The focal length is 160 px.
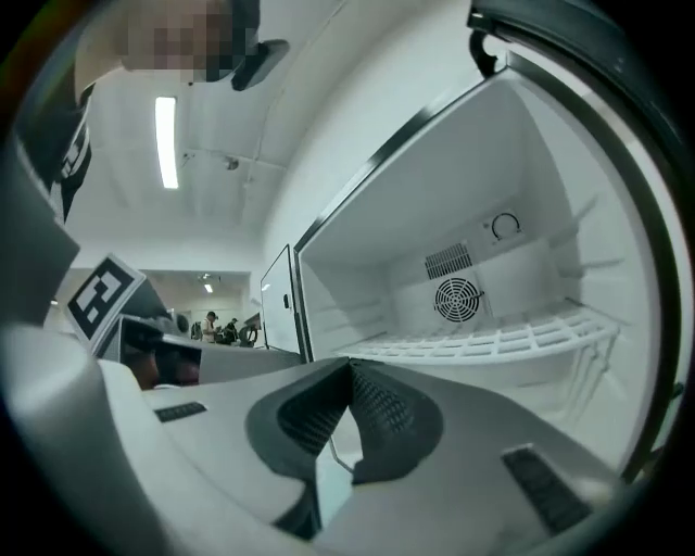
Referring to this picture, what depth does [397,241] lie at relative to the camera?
28.6 cm

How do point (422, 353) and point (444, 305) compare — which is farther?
point (444, 305)

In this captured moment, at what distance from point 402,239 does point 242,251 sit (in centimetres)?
341.7

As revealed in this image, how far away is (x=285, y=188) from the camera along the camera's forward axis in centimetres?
186.6

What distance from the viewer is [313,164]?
1311 mm

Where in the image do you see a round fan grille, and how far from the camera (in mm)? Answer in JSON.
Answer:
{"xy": [457, 300], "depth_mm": 254}

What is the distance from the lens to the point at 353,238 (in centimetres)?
25.4

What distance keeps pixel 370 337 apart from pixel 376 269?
16.0 centimetres

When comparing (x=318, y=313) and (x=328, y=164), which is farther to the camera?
(x=328, y=164)

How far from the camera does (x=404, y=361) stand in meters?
0.164

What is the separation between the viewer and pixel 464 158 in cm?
11.8

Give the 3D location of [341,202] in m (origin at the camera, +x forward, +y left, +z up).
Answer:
(0.188, 0.009, 0.087)

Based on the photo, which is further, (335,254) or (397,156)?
(335,254)

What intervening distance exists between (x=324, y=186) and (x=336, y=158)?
22.6cm

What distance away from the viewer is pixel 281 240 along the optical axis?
1786mm

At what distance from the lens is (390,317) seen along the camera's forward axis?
371 millimetres

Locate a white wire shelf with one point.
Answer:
[490,339]

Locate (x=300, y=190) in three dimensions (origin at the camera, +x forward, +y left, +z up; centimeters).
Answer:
(147.1, 47.4, 82.5)

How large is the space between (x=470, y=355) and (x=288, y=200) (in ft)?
6.624
